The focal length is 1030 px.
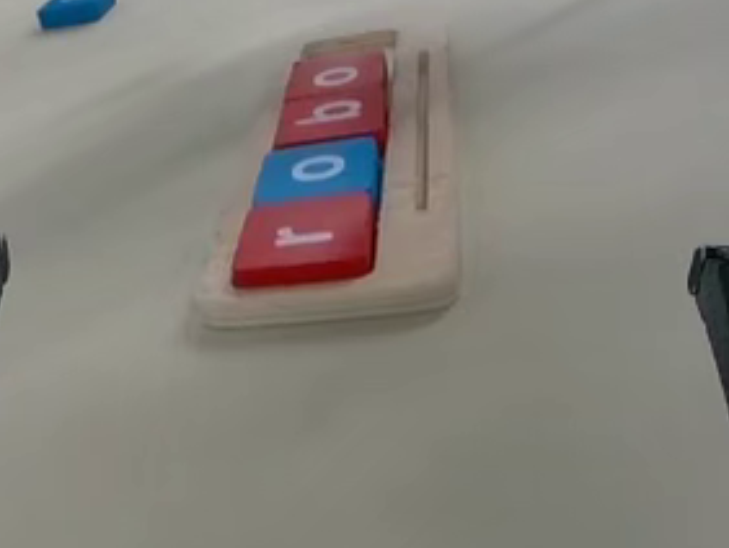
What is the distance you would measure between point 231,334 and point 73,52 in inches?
9.31

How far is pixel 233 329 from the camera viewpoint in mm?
221

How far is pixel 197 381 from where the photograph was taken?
208 millimetres

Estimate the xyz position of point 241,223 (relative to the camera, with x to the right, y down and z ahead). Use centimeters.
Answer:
(-3.0, -1.2, 24.6)

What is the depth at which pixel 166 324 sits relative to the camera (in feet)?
0.751

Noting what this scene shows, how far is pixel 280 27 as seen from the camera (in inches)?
14.90

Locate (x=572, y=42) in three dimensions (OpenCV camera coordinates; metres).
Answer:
(0.065, -0.073, 0.323)

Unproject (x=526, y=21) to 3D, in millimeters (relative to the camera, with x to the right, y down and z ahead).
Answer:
(53, -84, 340)

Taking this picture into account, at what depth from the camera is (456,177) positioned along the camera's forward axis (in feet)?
0.866

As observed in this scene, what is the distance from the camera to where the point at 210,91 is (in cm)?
34.0

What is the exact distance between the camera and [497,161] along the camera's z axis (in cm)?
26.7

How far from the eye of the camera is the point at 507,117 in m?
0.289

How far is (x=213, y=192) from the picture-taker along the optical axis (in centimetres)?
28.1
